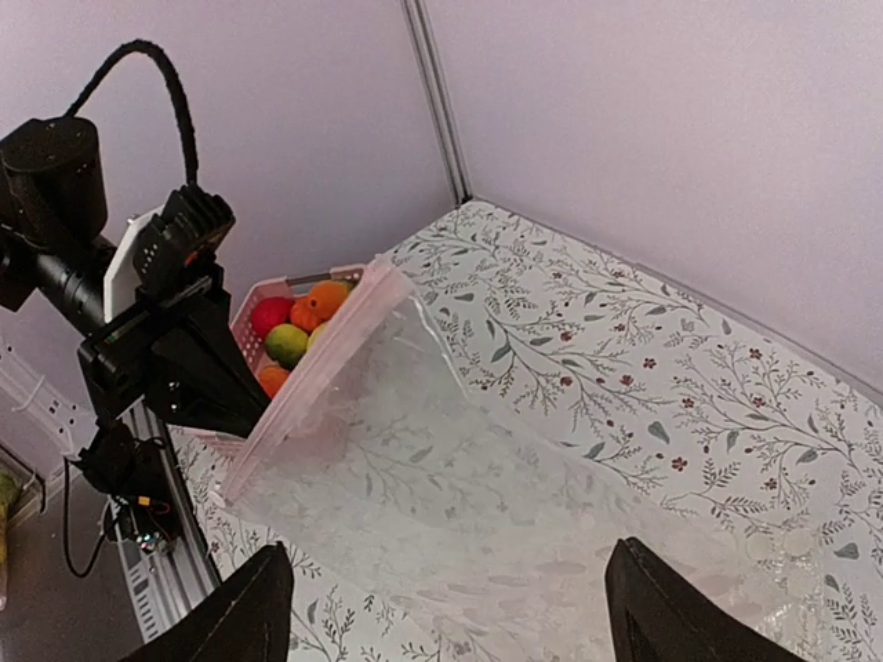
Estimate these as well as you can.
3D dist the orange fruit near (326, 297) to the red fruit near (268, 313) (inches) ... 5.4
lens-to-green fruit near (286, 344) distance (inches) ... 25.0
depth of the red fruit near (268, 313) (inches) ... 27.1
